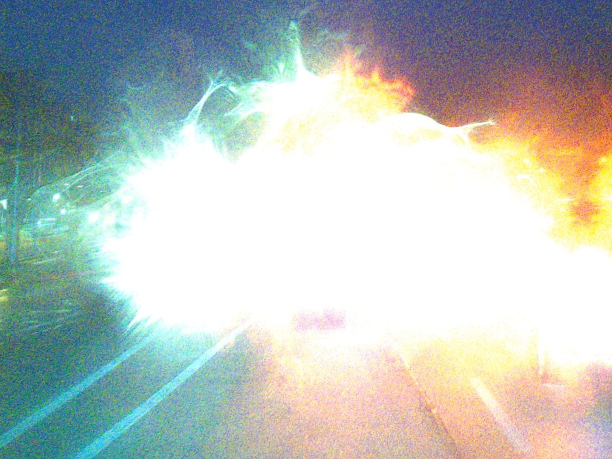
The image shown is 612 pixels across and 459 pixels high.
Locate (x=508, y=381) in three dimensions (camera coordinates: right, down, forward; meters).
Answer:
(1.97, 1.40, 9.04)

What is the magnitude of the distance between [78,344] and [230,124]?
1606 centimetres

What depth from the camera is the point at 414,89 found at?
61.2 m

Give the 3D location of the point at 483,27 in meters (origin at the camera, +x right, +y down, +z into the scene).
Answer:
(11.46, -12.43, 59.99)

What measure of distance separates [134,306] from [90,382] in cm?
751

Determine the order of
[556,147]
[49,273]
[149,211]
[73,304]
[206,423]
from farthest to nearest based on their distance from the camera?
1. [556,147]
2. [149,211]
3. [49,273]
4. [73,304]
5. [206,423]

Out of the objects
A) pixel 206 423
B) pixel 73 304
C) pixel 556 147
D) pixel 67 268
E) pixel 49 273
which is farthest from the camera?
pixel 556 147

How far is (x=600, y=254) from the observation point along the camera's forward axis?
801 cm

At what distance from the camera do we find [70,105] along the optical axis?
149 feet

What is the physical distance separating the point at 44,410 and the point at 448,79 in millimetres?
55408

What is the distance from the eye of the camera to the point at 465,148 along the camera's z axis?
61162mm

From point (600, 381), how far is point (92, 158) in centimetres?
3753

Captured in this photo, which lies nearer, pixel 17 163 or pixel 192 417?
pixel 192 417

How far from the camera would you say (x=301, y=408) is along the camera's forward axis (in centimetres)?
770

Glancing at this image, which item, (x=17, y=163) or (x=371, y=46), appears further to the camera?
(x=371, y=46)

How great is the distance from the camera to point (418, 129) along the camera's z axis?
61390 millimetres

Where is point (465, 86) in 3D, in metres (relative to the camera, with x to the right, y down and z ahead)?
(10.39, -8.89, 60.73)

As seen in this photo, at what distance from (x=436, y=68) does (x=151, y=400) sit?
54.8 meters

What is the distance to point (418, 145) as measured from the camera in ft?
202

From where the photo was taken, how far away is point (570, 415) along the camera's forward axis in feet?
25.2

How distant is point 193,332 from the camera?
1292 cm

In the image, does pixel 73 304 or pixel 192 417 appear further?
pixel 73 304

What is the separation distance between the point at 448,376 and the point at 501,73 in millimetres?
53352
